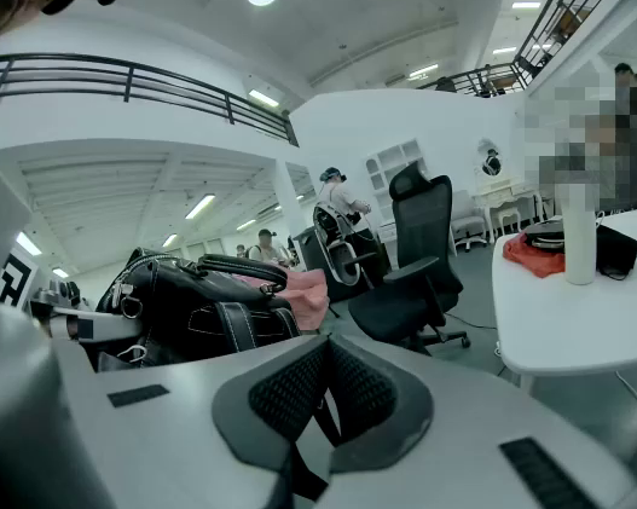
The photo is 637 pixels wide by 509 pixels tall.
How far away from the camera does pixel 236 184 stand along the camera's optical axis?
11.628 ft

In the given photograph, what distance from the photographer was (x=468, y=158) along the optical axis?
2.077 m

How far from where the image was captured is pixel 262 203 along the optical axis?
5.077 metres

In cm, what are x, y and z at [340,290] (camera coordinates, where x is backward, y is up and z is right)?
(-235.0, -47.5, 28.0)

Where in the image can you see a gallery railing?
(123, 80)

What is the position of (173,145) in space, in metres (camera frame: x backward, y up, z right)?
(-1.510, 1.142, -1.587)

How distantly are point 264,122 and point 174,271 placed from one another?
3590mm

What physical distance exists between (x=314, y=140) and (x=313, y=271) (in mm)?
2705

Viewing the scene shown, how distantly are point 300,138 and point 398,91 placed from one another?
2058mm

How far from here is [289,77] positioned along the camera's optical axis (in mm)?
3820

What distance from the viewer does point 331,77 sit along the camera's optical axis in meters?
4.488

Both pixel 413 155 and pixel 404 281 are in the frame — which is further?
pixel 413 155

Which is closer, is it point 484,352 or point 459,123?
point 484,352

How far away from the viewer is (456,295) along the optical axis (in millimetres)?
749

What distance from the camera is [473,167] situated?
6.808 ft

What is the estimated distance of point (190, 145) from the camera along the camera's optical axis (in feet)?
5.395

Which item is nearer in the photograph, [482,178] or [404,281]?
[404,281]

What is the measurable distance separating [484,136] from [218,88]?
4.203m
